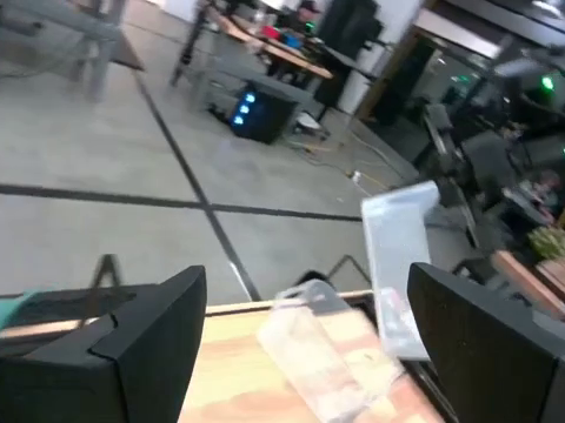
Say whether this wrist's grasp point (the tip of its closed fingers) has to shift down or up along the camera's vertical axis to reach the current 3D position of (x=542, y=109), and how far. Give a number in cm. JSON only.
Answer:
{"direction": "up", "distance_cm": 12.8}

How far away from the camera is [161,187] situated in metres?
2.377

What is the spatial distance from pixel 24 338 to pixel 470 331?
0.525 m

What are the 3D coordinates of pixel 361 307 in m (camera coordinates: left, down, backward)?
(-0.186, 0.226, -0.900)

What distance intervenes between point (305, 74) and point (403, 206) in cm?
358.5

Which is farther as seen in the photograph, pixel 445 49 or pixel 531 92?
pixel 445 49

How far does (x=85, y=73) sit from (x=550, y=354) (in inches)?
141.97

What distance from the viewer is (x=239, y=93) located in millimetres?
3605

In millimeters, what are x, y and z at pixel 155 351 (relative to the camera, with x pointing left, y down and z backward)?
(24, 27, -71)

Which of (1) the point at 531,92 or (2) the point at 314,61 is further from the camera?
(2) the point at 314,61

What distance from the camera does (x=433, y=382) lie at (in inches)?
31.47

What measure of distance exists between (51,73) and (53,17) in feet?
1.741

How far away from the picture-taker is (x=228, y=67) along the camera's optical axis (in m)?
3.370

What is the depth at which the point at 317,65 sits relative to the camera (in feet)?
11.992

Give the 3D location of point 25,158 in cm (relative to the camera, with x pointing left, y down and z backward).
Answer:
(135.2, -28.1, -195.0)

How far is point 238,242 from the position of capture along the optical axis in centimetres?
232.9

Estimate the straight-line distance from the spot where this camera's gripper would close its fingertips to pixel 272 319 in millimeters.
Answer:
557

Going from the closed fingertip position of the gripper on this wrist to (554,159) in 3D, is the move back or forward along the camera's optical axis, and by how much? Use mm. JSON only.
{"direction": "forward", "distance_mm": 313}

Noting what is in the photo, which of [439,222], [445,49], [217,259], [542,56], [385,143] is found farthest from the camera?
[385,143]

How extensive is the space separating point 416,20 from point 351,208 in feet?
10.481

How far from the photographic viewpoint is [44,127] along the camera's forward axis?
222.7cm

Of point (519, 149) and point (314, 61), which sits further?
point (314, 61)

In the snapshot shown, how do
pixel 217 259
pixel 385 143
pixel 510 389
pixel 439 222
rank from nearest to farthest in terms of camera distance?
pixel 510 389, pixel 217 259, pixel 439 222, pixel 385 143

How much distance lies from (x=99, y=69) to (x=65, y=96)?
30.5 cm

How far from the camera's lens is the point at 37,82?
8.436 feet

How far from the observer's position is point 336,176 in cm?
415.6

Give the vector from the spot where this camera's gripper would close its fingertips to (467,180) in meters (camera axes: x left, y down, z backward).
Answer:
(-0.198, -0.055, -0.317)
